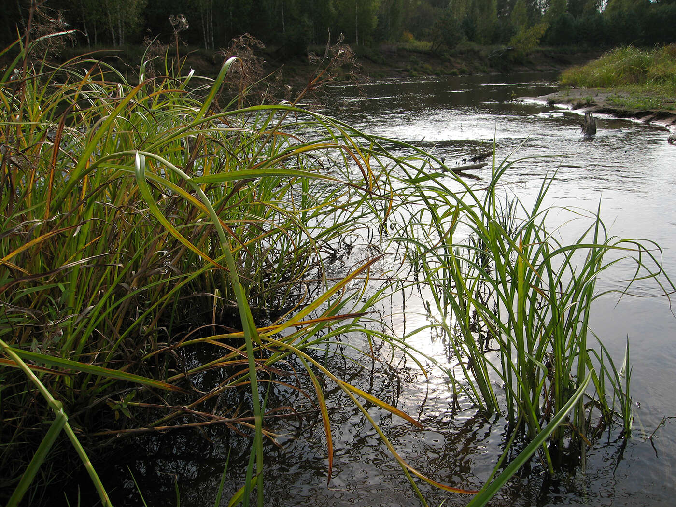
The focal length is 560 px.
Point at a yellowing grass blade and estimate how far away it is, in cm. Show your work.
Position in the image: (94, 370)
Endpoints: (11, 348), (185, 391)
Span in the image = √((185 - 11)² + (391 - 348)²) = 179 px
True span ≈ 33.1 cm
Distance from the camera = focal length × true span / span in the image = 560 × 33.1 / 179 = 103.6 cm
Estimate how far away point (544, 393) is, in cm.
142.4
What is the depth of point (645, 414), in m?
1.511
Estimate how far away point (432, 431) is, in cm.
148.3
